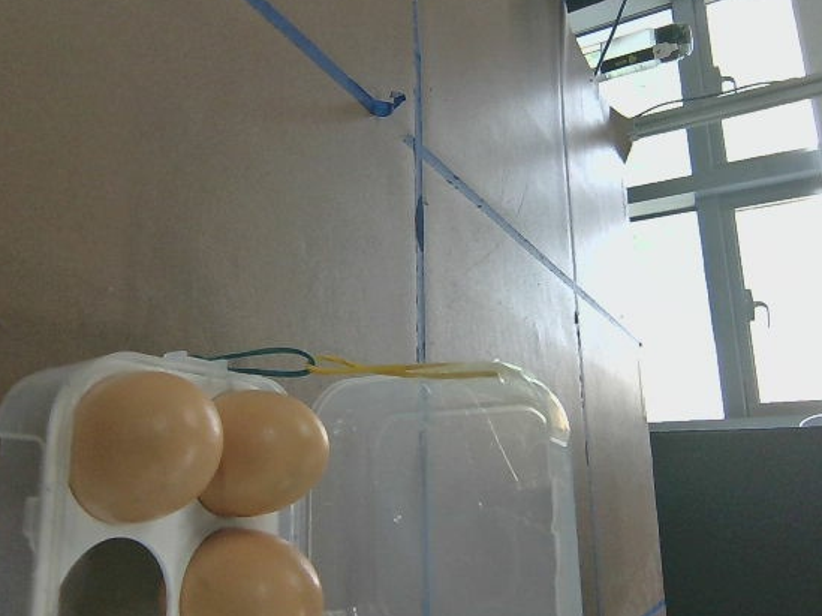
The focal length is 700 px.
In the real world, how wide is the egg at <148, 439>? Measure in cm. No need to be exact. Tell me briefly.
=> Just about 4 cm.
